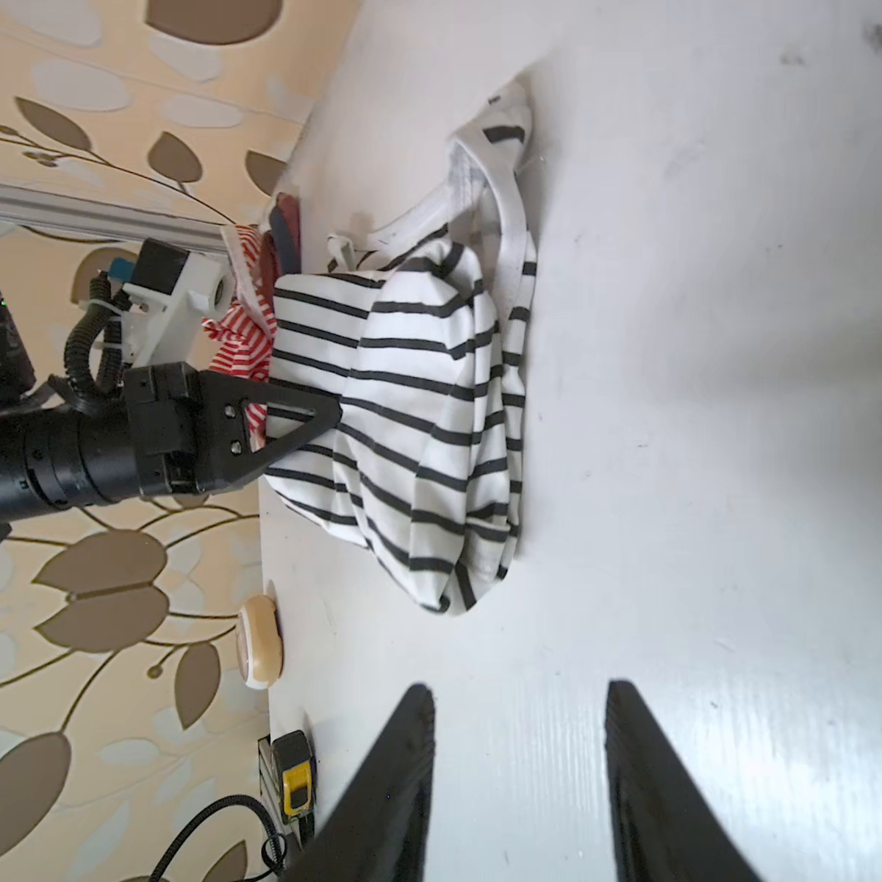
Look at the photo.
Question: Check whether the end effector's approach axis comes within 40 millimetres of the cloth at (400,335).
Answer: No

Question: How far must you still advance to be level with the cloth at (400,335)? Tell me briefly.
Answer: Roughly 188 millimetres.

